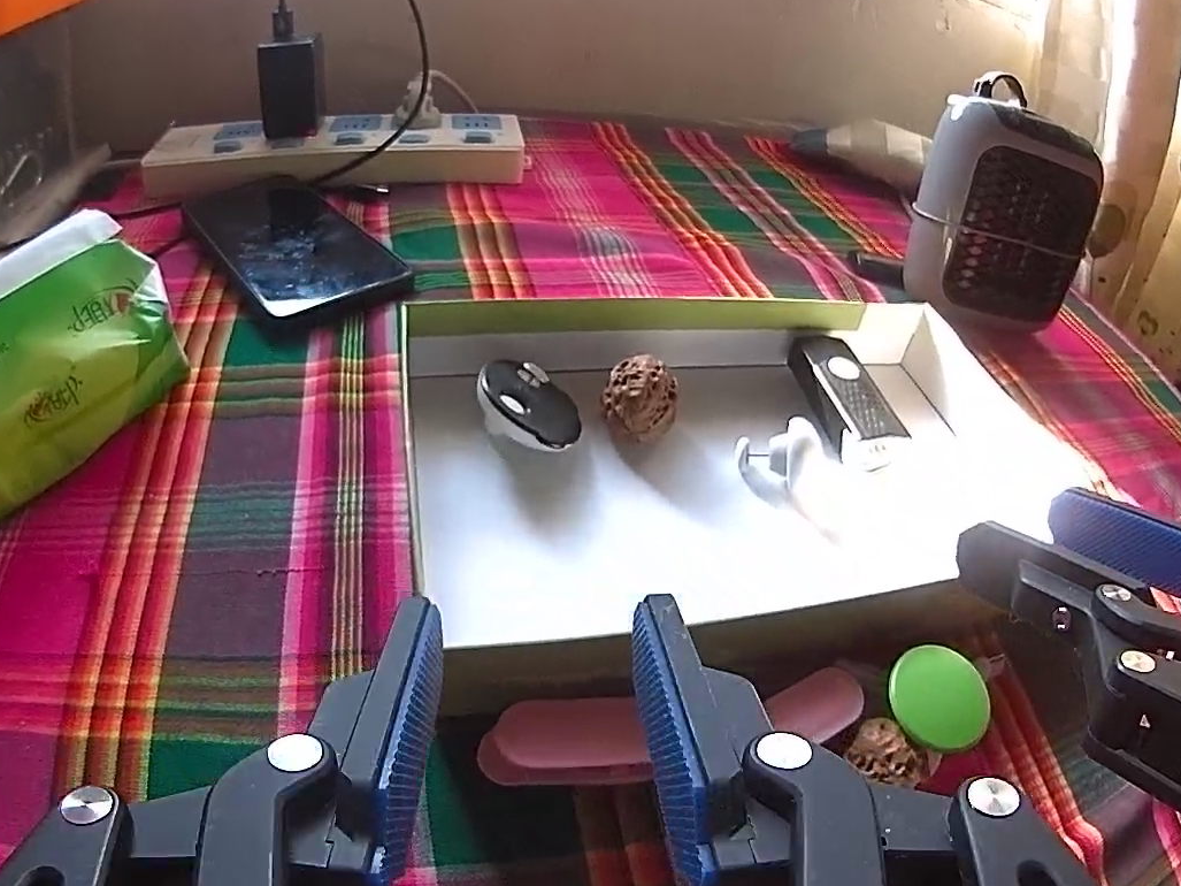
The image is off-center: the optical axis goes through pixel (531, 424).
Using the camera axes x right, y down, z forward, what are the x, y, z coordinates of the phone in centimeters? (-11.3, -8.5, 31.4)
If the camera's axes are x right, y down, z forward, what are the coordinates of the shallow white box lid relative to the camera, in centimeters? (3.5, 4.2, 20.5)
Relative to the camera, where is the green tissue pack? Axes are x right, y down, z forward; units are centimeters. (-17.2, -1.8, 19.2)
What would the coordinates of the small grey heater be in the camera's reference frame (x right, y down, z forward), in centimeters? (23.9, -11.5, 29.1)
With the camera at the origin and axes x right, y down, z forward, what are the coordinates of the walnut in centimeters? (3.4, -1.1, 23.0)
Can you work out the 3D position of the power strip relative to the camera? Please use x right, y down, z forward and give the numbers in centimeters. (-11.8, -16.8, 38.6)
Estimate the camera-relative 3D coordinates of the green round disc. Units: centimeters. Axes: x right, y down, z forward. (10.2, 6.6, 14.8)
